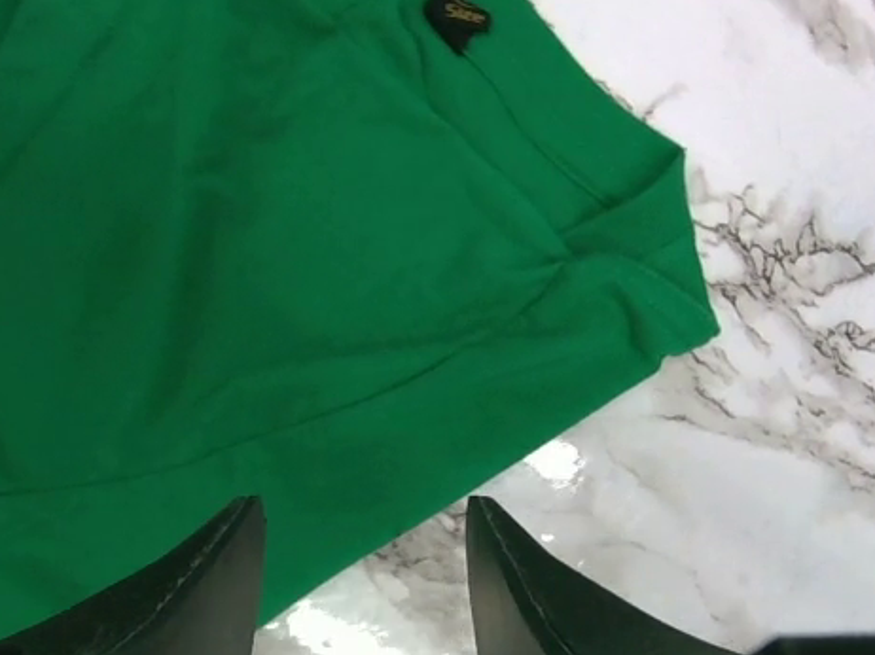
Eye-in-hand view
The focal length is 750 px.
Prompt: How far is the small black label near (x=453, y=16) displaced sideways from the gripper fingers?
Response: right by 2.4cm

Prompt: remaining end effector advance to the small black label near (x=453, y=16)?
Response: roughly 14.3cm

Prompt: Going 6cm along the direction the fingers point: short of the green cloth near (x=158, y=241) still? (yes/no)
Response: yes

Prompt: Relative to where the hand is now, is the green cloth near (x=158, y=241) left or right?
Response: left

